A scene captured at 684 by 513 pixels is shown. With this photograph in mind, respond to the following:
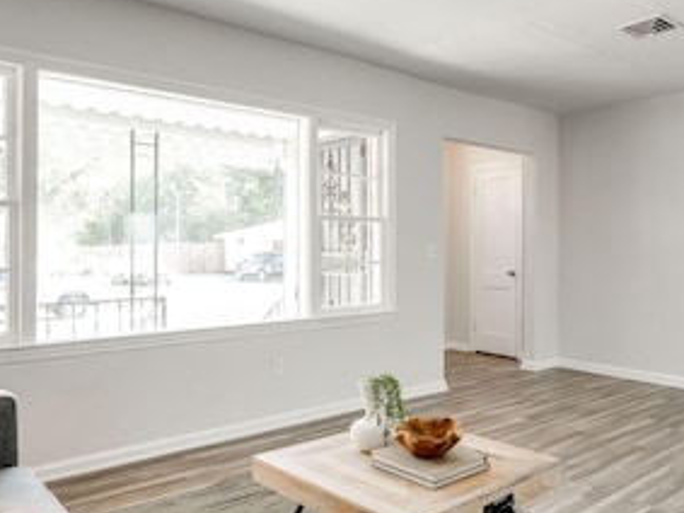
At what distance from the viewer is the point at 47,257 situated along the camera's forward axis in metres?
3.81

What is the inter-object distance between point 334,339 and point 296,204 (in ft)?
3.32

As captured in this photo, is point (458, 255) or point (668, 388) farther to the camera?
point (458, 255)

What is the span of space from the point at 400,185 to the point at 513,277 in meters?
2.38

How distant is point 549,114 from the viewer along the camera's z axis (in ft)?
20.0

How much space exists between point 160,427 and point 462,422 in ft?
6.29

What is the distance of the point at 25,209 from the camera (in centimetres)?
358

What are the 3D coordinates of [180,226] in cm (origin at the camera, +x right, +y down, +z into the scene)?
(-98, -20, 428)

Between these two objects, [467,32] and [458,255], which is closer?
[467,32]

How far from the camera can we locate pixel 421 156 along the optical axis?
16.8ft

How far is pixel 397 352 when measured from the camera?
4.99m

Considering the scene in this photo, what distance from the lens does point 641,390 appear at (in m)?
5.01

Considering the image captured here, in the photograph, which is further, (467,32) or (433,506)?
(467,32)

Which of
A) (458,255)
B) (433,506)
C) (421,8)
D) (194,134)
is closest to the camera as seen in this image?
(433,506)

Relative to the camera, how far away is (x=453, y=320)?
764 cm

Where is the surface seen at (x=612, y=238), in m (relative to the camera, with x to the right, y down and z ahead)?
(2.60, -0.18, 5.66)

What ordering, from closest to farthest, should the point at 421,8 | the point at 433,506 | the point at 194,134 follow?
the point at 433,506
the point at 421,8
the point at 194,134

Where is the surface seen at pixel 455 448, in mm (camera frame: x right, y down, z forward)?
(395, 643, 2098)

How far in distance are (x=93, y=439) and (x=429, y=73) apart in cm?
339

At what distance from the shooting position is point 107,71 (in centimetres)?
376

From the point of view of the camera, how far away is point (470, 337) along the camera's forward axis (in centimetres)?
733

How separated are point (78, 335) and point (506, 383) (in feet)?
11.2

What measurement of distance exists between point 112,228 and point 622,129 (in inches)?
171
